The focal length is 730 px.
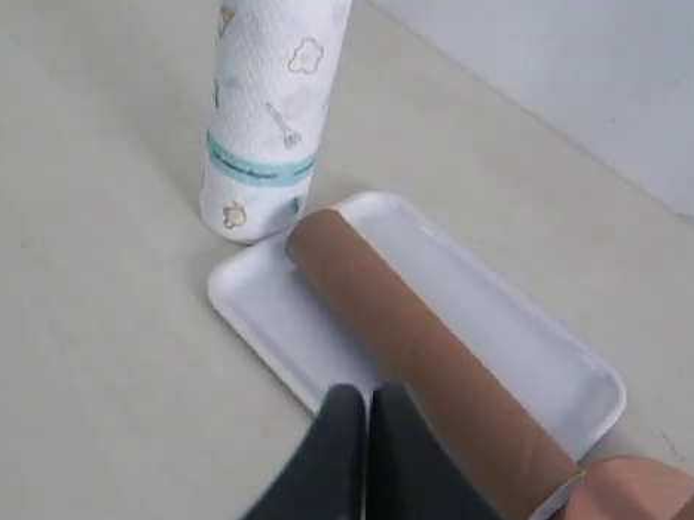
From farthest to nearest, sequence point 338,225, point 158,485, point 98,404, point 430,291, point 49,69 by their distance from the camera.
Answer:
point 49,69
point 430,291
point 338,225
point 98,404
point 158,485

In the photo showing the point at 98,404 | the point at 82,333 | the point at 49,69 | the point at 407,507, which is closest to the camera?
the point at 407,507

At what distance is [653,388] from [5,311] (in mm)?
447

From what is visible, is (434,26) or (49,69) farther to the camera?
(434,26)

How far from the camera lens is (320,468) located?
3.51 inches

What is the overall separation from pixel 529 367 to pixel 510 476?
0.438 feet

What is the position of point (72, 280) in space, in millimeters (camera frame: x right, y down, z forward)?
(-187, 13, 509)

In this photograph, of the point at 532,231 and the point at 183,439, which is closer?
the point at 183,439

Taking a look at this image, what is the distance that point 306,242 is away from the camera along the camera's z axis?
1.690 feet

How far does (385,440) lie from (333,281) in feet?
1.31

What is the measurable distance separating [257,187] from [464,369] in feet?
0.65

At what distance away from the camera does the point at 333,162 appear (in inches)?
25.73

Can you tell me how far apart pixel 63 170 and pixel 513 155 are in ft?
1.33

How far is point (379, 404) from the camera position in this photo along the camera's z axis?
4.30 inches

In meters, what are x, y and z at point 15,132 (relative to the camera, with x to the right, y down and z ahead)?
(-0.269, -0.104, 0.609)

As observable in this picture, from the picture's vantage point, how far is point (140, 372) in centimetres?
46.6

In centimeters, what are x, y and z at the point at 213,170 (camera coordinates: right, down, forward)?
(-9.7, -6.5, 53.5)

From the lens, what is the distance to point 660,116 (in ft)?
2.16

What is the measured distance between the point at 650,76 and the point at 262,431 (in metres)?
0.47

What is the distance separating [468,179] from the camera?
2.202 ft

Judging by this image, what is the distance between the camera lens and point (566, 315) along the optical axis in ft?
1.86

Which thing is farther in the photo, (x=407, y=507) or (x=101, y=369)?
(x=101, y=369)

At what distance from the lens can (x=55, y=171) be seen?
584mm
